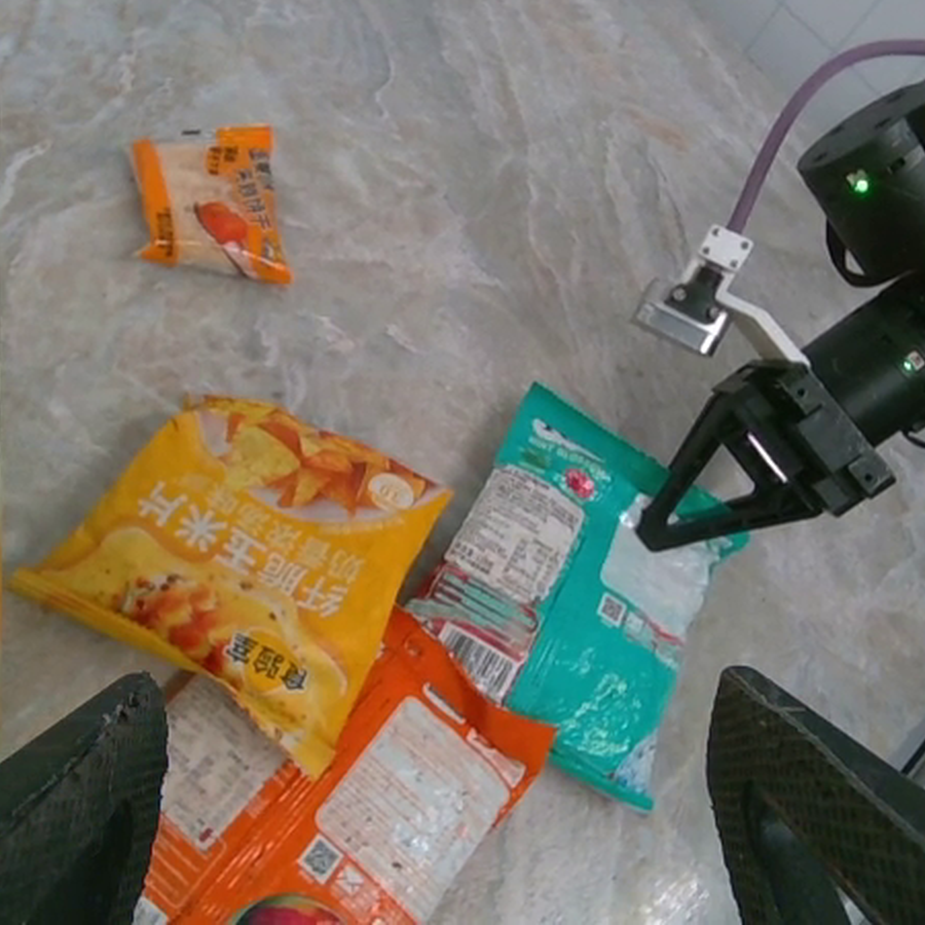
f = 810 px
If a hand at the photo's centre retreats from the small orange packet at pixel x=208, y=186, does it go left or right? Right
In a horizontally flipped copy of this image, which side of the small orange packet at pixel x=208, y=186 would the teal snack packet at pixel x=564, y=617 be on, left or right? Left
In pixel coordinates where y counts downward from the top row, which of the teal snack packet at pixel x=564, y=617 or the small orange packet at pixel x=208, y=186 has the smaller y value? The small orange packet
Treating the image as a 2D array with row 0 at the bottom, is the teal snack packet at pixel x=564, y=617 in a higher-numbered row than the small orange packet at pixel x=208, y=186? No
